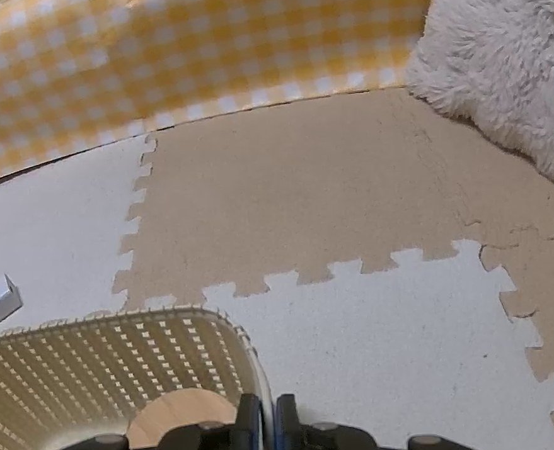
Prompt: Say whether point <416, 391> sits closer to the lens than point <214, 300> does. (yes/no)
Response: Yes

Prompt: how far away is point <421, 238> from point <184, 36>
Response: 33.2cm

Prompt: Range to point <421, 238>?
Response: 35.3cm

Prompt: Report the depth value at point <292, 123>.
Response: 51.9cm

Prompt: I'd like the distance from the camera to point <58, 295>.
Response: 38.3cm

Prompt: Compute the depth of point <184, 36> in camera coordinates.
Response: 48.4cm

